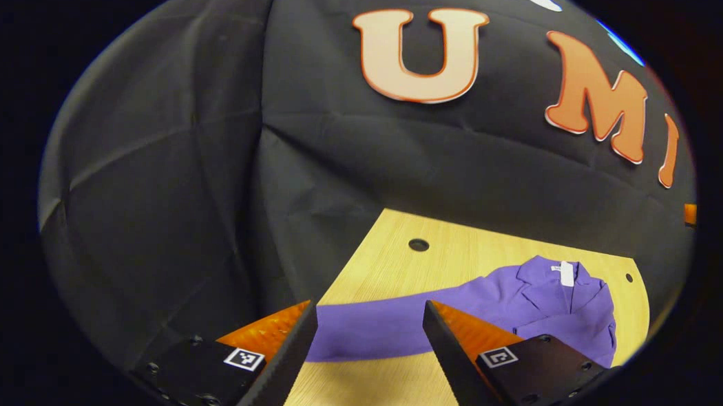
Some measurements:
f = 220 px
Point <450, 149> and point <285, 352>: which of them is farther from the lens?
Point <450, 149>
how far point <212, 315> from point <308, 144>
Approximately 65.4 centimeters
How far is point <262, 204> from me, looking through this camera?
Approximately 70.7 centimeters
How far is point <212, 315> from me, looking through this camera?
Approximately 43.9 centimeters
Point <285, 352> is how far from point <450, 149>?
Approximately 55.1 centimeters
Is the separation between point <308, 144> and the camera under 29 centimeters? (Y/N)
N
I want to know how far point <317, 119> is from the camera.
Approximately 59.0 centimeters
